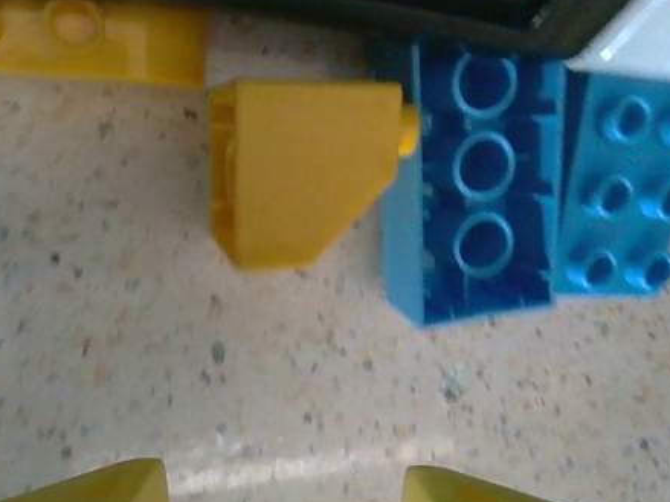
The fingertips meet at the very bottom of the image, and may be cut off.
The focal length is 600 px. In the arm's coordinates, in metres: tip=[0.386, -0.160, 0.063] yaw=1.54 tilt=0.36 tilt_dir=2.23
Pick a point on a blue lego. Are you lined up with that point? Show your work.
Blue lego: at (634, 131)
Where the gripper would land: (225, 373)
Offset right in the picture ≈ 0.082 m
Offset up in the picture ≈ 0.056 m
Picture right, in the arm's axes = (cos(yaw), sin(yaw)) = (cos(1.54), sin(1.54)) = (0.031, 1.000)
Picture up, in the arm's axes = (-sin(yaw), cos(yaw)) = (-1.000, 0.031)
Move = offset right · picture right + offset up · picture up = 0.082 · (0.031, 1.000) + 0.056 · (-1.000, 0.031) = (-0.053, 0.084) m
Goal = tip + move = (0.386, -0.160) + (-0.053, 0.084) = (0.333, -0.076) m
Distance to move = √((-0.053)² + 0.084²) = 0.099 m
Lined up (within 0.02 m)? 0.099 ≥ 0.02, so no
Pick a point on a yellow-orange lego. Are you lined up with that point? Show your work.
Yellow-orange lego: at (304, 151)
Where the gripper would land: (225, 373)
Offset right in the picture ≈ 0.008 m
Offset up in the picture ≈ 0.052 m
Picture right, in the arm's axes = (cos(yaw), sin(yaw)) = (cos(1.54), sin(1.54)) = (0.031, 1.000)
Picture up, in the arm's axes = (-sin(yaw), cos(yaw)) = (-1.000, 0.031)
Move = offset right · picture right + offset up · picture up = 0.008 · (0.031, 1.000) + 0.052 · (-1.000, 0.031) = (-0.052, 0.010) m
Goal = tip + move = (0.386, -0.160) + (-0.052, 0.010) = (0.334, -0.150) m
Distance to move = √((-0.052)² + 0.010²) = 0.053 m
Lined up (within 0.02 m)? 0.053 ≥ 0.02, so no
